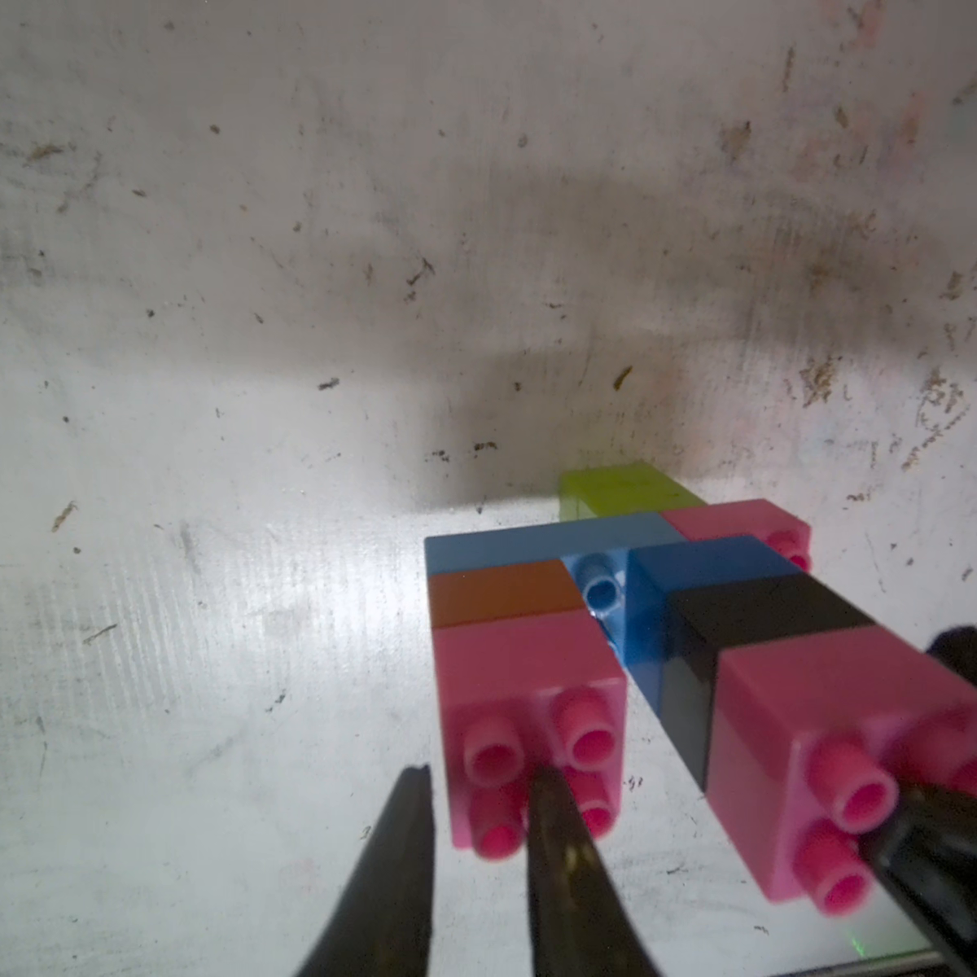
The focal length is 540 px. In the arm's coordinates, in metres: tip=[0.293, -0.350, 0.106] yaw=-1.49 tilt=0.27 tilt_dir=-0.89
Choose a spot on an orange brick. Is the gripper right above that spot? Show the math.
Orange brick: at (523, 588)
Spot straight below the gripper: (480, 796)
Offset right in the picture ~ 0.015 m
Offset up in the picture ~ 0.022 m
Picture right, in the arm's axes = (cos(yaw), sin(yaw)) = (cos(-1.49), sin(-1.49)) = (0.081, -0.997)
Picture up, in the arm's axes = (-sin(yaw), cos(yaw)) = (0.997, 0.081)
Move = offset right * picture right + offset up * picture up = 0.015 * (0.081, -0.997) + 0.022 * (0.997, 0.081) = (0.023, -0.013) m
Goal = tip + move = (0.293, -0.350) + (0.023, -0.013) = (0.316, -0.363) m
Distance to move = sqrt(0.023**2 + (-0.013)**2) = 0.026 m
Lined up (within 0.02 m)? 0.026 >= 0.02, so no
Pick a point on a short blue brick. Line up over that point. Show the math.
Short blue brick: at (671, 567)
Spot straight below the gripper: (480, 796)
Offset right in the picture ~ 0.046 m
Offset up in the picture ~ 0.025 m
Picture right, in the arm's axes = (cos(yaw), sin(yaw)) = (cos(-1.49), sin(-1.49)) = (0.081, -0.997)
Picture up, in the arm's axes = (-sin(yaw), cos(yaw)) = (0.997, 0.081)
Move = offset right * picture right + offset up * picture up = 0.046 * (0.081, -0.997) + 0.025 * (0.997, 0.081) = (0.029, -0.044) m
Goal = tip + move = (0.293, -0.350) + (0.029, -0.044) = (0.322, -0.394) m
Distance to move = sqrt(0.029**2 + (-0.044)**2) = 0.053 m
Lined up before moving (within 0.02 m)? 0.053 >= 0.02, so no
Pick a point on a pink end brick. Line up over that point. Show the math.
Pink end brick: at (529, 676)
Spot straight below the gripper: (480, 796)
Offset right in the picture ~ 0.008 m
Offset up in the picture ~ 0.021 m
Picture right, in the arm's axes = (cos(yaw), sin(yaw)) = (cos(-1.49), sin(-1.49)) = (0.081, -0.997)
Picture up, in the arm's axes = (-sin(yaw), cos(yaw)) = (0.997, 0.081)
Move = offset right * picture right + offset up * picture up = 0.008 * (0.081, -0.997) + 0.021 * (0.997, 0.081) = (0.022, -0.006) m
Goal = tip + move = (0.293, -0.350) + (0.022, -0.006) = (0.315, -0.356) m
Distance to move = sqrt(0.022**2 + (-0.006)**2) = 0.023 m
Lined up before moving (within 0.02 m)? 0.023 >= 0.02, so no
